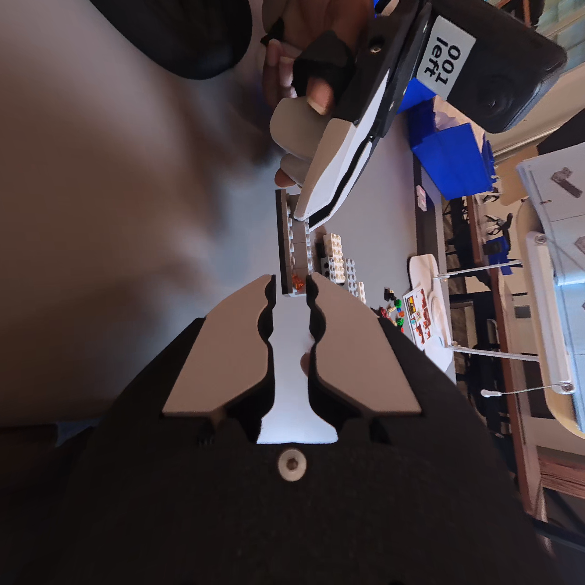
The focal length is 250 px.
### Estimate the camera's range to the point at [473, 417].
0.062 meters

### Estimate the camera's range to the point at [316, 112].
0.144 meters

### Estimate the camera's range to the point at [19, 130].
0.105 meters

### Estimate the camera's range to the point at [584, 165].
0.311 meters

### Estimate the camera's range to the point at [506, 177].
1.675 meters

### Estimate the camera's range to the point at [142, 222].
0.134 meters

